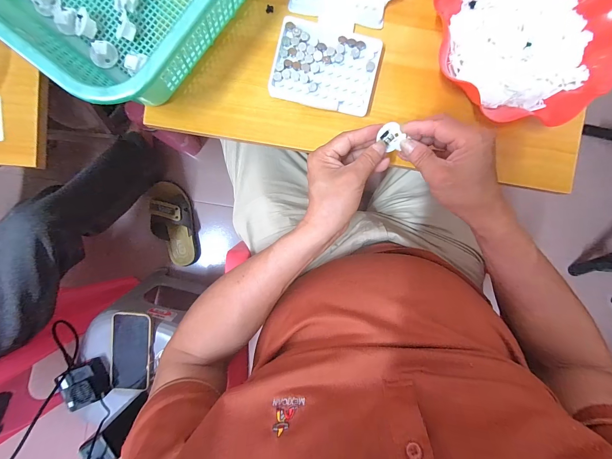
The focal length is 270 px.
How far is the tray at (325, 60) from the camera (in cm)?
35.5
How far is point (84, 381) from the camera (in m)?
0.518
